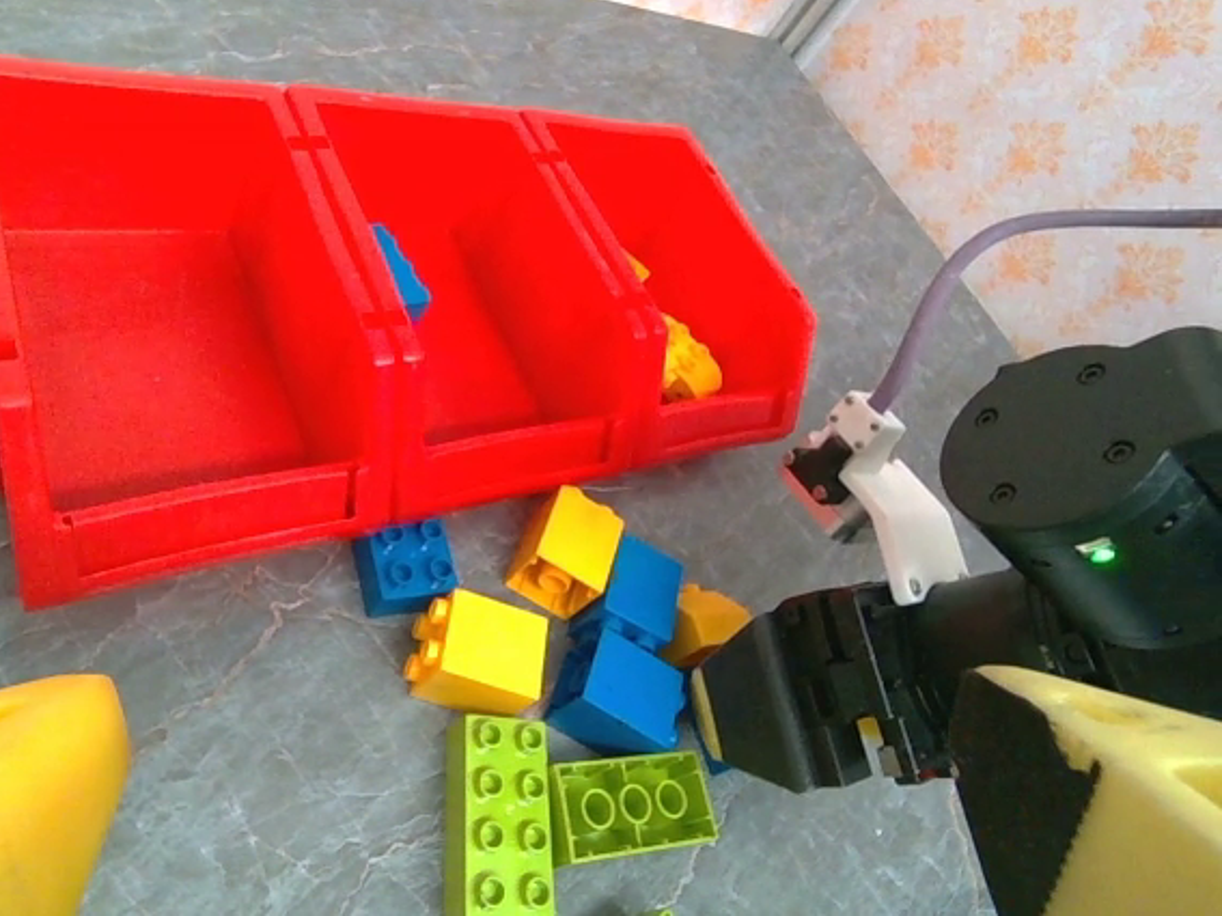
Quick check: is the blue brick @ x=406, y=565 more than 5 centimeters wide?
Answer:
No
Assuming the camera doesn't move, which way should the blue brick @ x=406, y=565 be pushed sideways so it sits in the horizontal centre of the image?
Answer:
Right
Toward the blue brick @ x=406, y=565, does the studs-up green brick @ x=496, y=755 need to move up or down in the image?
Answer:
Up
